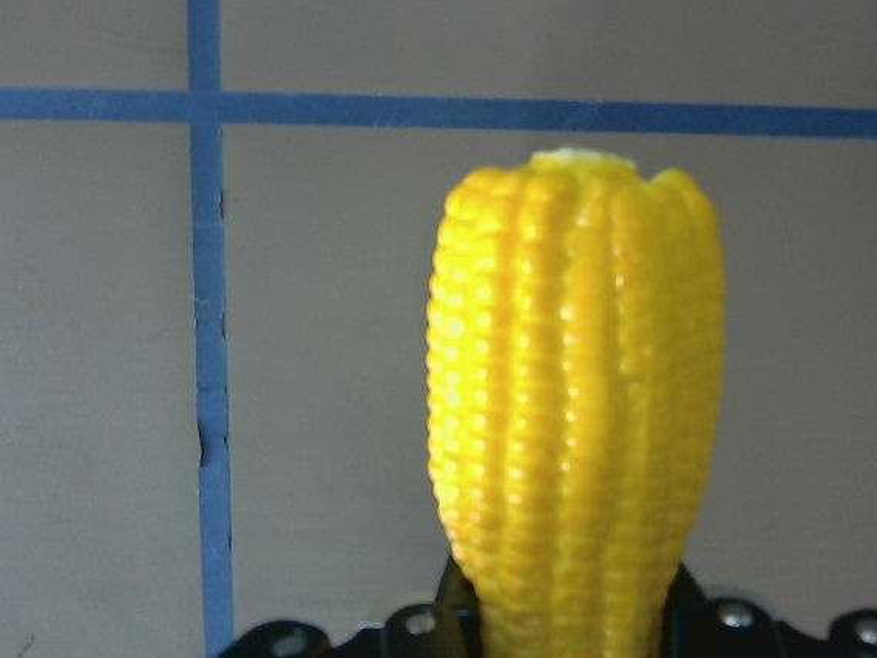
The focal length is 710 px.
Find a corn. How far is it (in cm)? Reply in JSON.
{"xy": [575, 337], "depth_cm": 10.6}
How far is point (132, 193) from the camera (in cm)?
22.6
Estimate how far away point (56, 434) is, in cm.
23.5
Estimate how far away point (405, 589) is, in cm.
24.7
